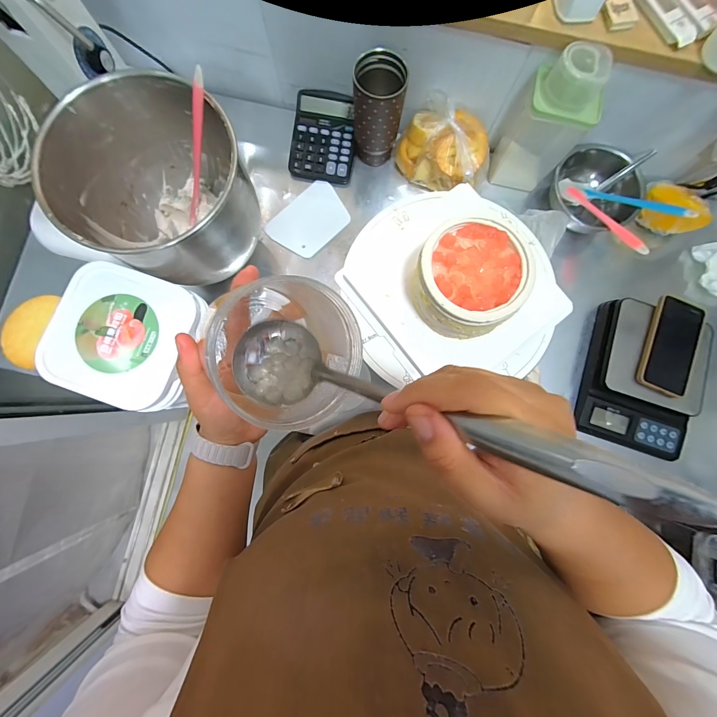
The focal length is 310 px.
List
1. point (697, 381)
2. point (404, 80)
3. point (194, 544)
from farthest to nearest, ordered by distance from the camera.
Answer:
point (697, 381) > point (404, 80) > point (194, 544)

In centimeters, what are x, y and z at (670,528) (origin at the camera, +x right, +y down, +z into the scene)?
(92.5, 50.4, 92.1)

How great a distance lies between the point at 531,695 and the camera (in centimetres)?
14.4

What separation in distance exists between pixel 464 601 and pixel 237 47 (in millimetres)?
818

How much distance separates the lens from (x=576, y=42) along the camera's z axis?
16.36 inches

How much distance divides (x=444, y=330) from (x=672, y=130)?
0.567 meters

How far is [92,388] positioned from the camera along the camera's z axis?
1.282 ft

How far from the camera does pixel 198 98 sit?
0.369 metres

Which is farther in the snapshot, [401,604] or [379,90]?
[379,90]

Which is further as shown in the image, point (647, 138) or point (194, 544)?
point (647, 138)

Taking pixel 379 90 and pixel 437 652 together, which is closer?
pixel 437 652

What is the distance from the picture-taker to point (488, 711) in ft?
0.444

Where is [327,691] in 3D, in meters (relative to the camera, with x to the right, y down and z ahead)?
(-0.014, 0.148, 0.138)

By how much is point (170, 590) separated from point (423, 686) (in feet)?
0.774

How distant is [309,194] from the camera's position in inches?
23.13

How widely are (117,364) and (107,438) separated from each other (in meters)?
0.898

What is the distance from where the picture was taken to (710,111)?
1.592 ft

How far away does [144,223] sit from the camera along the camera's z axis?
511 millimetres

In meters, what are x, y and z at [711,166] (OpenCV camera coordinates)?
(0.645, -0.352, 0.568)

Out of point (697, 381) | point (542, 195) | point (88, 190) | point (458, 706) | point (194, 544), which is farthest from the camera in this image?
point (542, 195)

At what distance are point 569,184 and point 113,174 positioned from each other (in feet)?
2.558

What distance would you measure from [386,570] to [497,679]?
6.9 centimetres

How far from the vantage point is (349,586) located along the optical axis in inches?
7.11
